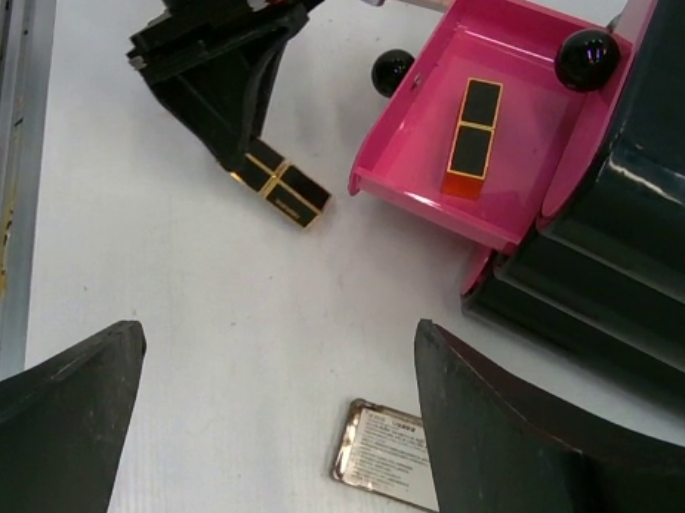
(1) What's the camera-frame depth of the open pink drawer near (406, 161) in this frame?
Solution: The distance between the camera and the open pink drawer near (406, 161) comes out to 36.2 centimeters.
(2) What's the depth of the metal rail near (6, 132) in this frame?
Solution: The distance between the camera and the metal rail near (6, 132) comes out to 41.9 centimeters.
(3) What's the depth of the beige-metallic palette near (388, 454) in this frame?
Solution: The distance between the camera and the beige-metallic palette near (388, 454) comes out to 35.0 centimeters.
